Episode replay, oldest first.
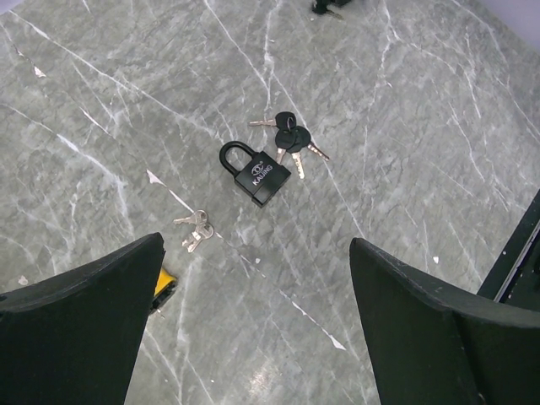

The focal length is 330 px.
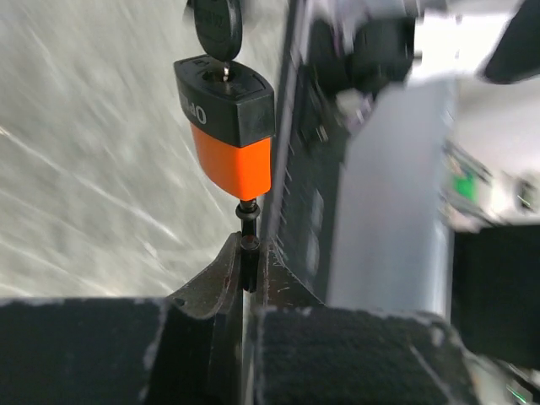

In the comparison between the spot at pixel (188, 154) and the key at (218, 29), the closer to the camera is the key at (218, 29).
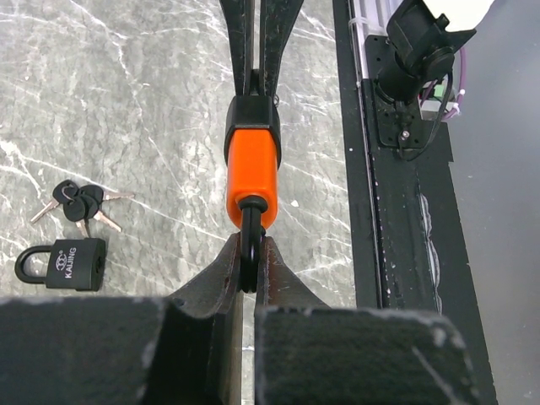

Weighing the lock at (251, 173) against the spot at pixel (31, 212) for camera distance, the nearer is the lock at (251, 173).
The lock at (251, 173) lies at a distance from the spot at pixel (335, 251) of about 12 inches.
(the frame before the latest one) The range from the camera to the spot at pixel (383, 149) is 24 inches.
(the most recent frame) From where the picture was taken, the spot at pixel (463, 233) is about 17 inches away.
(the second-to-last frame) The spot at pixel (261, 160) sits 4 inches from the camera.
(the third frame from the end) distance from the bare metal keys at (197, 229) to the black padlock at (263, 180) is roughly 4 inches
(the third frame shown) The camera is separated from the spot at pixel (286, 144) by 18 inches.
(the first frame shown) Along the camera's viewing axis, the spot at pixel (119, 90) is 16 inches out.
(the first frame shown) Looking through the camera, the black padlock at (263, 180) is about 16 inches away.
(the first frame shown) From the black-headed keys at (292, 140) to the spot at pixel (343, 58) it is 7 inches.
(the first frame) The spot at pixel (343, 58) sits 19 inches from the camera.
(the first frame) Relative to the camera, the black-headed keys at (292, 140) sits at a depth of 17 inches.
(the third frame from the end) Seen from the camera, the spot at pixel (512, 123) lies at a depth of 20 inches.
